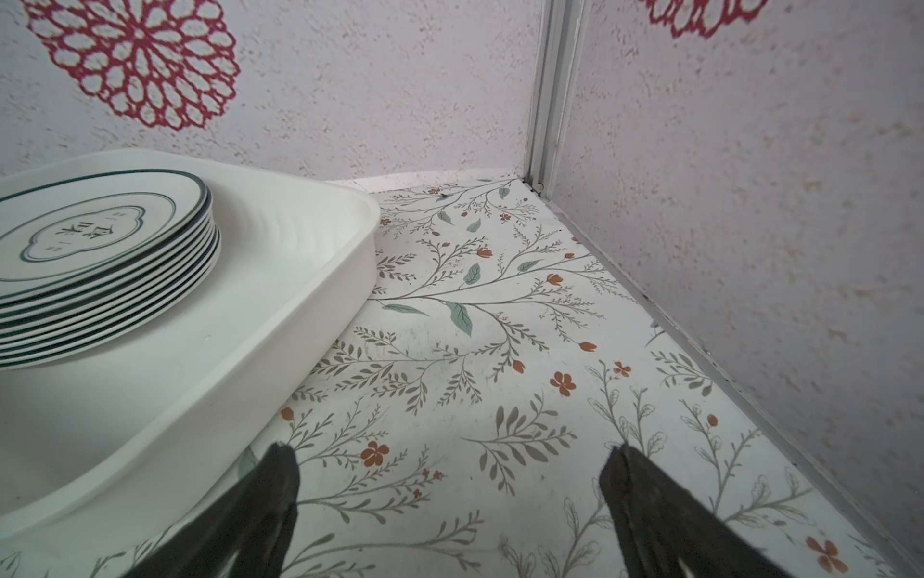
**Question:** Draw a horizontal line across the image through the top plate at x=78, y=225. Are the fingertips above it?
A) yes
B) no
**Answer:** B

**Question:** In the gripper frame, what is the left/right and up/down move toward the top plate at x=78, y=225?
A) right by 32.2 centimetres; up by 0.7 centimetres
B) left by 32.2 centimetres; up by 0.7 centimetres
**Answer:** B

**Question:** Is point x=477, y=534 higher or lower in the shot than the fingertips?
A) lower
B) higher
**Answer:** A

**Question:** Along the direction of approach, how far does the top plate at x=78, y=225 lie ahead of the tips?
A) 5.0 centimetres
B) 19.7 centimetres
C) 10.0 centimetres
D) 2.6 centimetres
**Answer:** B

